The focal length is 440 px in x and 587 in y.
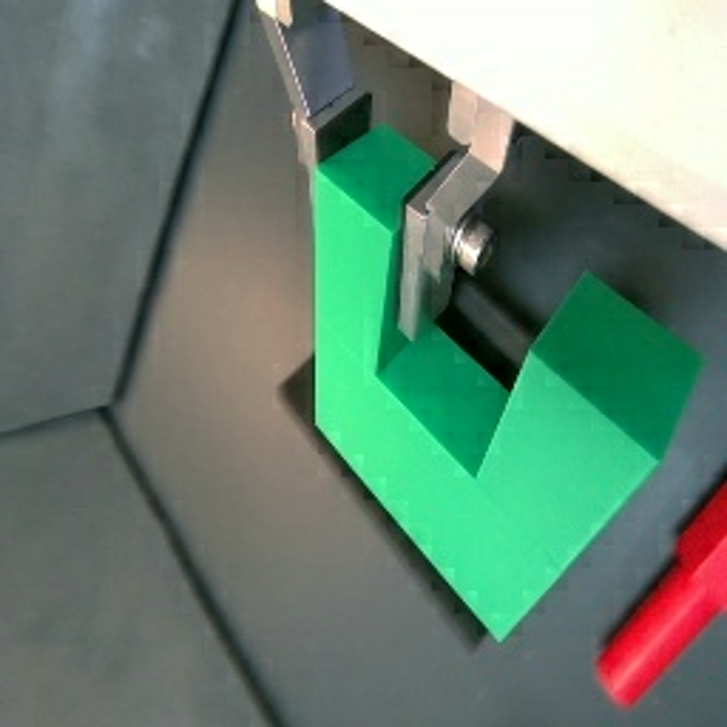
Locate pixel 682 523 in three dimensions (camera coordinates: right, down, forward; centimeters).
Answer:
(12.2, 4.5, 16.3)

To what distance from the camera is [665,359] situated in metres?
0.10

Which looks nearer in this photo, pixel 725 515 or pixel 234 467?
pixel 725 515

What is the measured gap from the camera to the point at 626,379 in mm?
96

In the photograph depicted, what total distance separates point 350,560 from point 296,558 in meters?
0.04

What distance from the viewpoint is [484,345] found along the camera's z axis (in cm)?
15.7

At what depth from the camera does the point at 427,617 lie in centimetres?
21.8

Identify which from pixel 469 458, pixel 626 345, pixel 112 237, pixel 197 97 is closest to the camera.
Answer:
pixel 626 345

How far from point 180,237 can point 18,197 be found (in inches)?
3.95

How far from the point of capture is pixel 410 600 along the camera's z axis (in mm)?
223

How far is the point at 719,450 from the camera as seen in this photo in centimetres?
15.7

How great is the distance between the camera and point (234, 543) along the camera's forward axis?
287mm

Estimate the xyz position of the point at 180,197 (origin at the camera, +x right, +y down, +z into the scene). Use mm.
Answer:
(-119, -84, 300)

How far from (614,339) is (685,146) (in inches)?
1.97

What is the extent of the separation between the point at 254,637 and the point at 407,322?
21.7cm

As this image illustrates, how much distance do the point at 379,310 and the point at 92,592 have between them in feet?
0.92

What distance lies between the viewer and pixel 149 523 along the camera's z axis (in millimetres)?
317

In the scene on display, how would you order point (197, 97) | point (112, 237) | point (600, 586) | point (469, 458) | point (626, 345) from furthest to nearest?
point (112, 237) > point (197, 97) > point (600, 586) > point (469, 458) > point (626, 345)

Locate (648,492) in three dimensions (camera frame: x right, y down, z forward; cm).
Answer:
(11.2, 3.7, 16.8)

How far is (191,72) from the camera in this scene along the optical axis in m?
0.27

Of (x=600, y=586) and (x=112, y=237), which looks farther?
(x=112, y=237)

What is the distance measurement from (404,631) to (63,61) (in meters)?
0.31

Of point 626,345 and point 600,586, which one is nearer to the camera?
point 626,345
